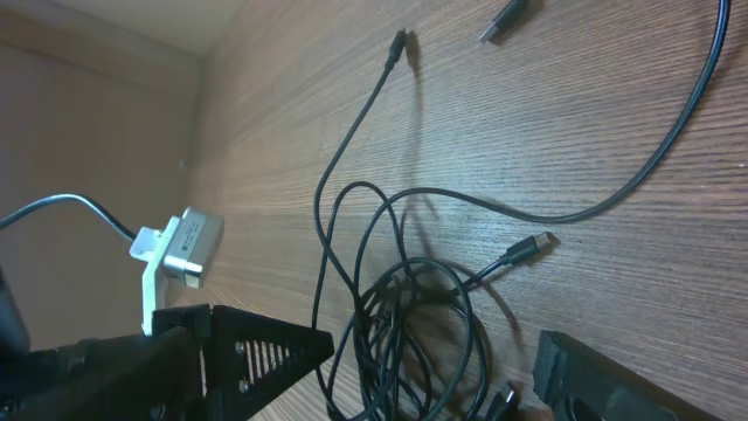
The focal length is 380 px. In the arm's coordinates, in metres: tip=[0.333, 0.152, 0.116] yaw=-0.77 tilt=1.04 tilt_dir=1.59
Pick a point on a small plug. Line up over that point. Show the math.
Small plug: pixel (535, 243)
Where the gripper would land: (582, 325)
Gap right in the picture ≈ -0.018 m
Gap up in the picture ≈ 0.040 m
Picture right, in the arm's axes = (cos(yaw), sin(yaw)) = (cos(-0.77), sin(-0.77)) = (0.718, -0.696)
Picture up, in the arm's axes = (-sin(yaw), cos(yaw)) = (0.696, 0.718)
Move = gap right × picture right + gap up × picture up = -0.018 × (0.718, -0.696) + 0.040 × (0.696, 0.718) = (0.015, 0.041) m
Goal = tip + move = (0.333, 0.152) + (0.015, 0.041) = (0.348, 0.193) m
Length of the move = √(0.015² + 0.041²) = 0.044 m
Lined up to begin with (within 0.02 m)? 0.044 ≥ 0.02, so no
